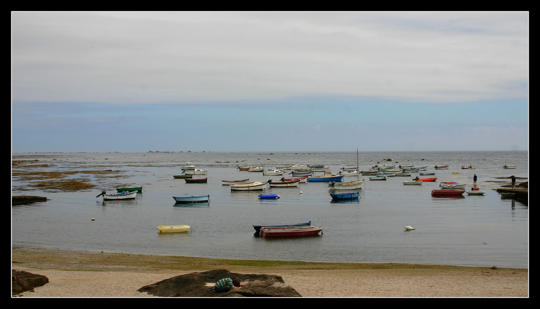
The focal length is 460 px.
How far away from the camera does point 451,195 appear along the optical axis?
181 ft

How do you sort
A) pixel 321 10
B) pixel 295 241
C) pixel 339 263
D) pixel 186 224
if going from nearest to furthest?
pixel 321 10 < pixel 339 263 < pixel 295 241 < pixel 186 224

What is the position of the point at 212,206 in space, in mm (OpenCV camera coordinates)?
(-5994, 5459, 48406)

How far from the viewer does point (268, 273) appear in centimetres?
2025

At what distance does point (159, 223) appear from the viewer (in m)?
37.4

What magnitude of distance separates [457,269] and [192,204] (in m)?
32.9

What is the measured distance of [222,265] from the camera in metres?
22.5

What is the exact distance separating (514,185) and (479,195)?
458cm

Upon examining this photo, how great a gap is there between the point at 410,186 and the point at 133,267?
57270 millimetres

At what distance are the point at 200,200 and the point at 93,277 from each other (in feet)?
107

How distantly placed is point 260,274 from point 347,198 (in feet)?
121

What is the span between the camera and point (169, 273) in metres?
20.0

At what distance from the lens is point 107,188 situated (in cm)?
6638

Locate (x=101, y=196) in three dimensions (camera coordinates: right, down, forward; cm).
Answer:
(-2040, 503, 5616)

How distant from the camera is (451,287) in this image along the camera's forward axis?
57.8 feet

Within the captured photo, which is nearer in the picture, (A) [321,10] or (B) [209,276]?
(A) [321,10]

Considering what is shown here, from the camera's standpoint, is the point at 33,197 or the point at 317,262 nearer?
the point at 317,262

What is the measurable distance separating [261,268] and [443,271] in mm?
8333

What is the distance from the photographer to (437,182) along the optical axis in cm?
7688

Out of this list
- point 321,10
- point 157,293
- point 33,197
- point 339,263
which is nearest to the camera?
point 321,10

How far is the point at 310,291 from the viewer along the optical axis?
16.0 meters

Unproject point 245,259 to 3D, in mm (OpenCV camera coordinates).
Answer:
(-1283, 5593, 24797)

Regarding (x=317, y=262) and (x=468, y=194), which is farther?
(x=468, y=194)
